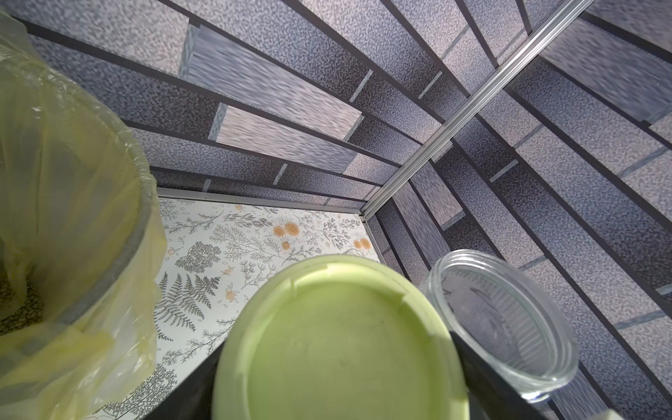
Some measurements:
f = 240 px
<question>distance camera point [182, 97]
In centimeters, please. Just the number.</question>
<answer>38.0</answer>
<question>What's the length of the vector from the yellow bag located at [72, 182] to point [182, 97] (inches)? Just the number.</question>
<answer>8.9</answer>
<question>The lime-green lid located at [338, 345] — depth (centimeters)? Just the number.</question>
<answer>8.5</answer>
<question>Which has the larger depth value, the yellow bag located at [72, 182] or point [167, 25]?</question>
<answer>point [167, 25]</answer>
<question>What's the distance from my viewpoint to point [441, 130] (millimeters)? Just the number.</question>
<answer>703</answer>
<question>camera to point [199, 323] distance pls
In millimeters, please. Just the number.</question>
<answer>373</answer>
